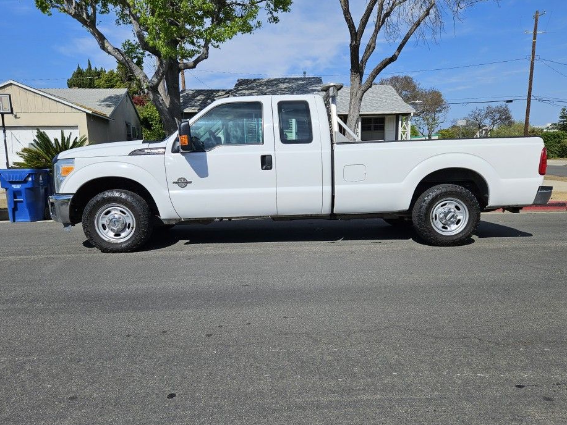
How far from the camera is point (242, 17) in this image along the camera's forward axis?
16.6 metres

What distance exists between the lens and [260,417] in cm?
253

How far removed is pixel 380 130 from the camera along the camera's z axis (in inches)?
1039

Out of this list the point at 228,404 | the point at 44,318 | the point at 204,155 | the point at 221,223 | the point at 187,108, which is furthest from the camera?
the point at 187,108

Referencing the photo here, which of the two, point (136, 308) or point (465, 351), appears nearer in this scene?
point (465, 351)

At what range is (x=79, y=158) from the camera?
613cm

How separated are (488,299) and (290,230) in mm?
4054

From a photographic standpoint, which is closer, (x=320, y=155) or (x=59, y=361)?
(x=59, y=361)

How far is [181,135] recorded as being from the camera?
18.9ft

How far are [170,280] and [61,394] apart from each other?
231 cm

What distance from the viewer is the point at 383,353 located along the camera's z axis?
323cm

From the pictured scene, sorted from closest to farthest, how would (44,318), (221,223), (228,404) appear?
(228,404), (44,318), (221,223)

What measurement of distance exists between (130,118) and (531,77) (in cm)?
2615

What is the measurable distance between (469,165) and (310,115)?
2.26 m

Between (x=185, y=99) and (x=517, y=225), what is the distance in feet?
69.1

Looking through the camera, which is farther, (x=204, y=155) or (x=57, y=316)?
(x=204, y=155)

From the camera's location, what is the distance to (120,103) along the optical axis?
85.5 ft

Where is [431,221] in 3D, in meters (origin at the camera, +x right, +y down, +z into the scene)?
(2.04, 0.12, 6.37)

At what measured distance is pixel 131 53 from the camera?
17393 mm

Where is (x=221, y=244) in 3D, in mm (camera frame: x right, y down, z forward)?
(-918, 472, 6851)

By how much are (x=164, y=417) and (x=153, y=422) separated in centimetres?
6

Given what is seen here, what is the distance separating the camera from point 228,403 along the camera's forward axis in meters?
2.66

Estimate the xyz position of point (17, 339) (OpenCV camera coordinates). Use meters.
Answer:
(-2.05, 0.98, 3.57)
